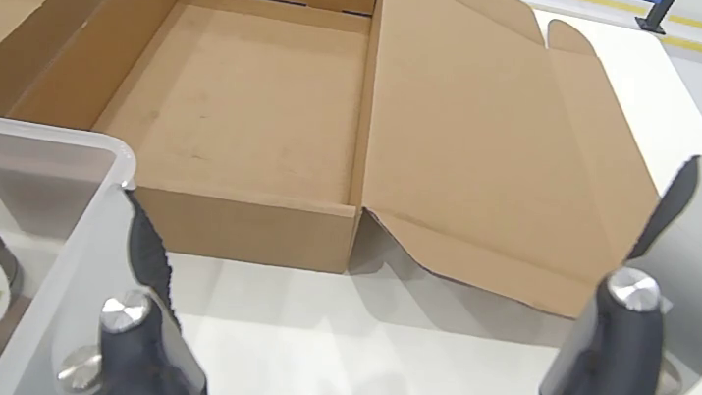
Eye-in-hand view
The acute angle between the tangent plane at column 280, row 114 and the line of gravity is 90°.
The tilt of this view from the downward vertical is 38°.
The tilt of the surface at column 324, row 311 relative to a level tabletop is 0°.
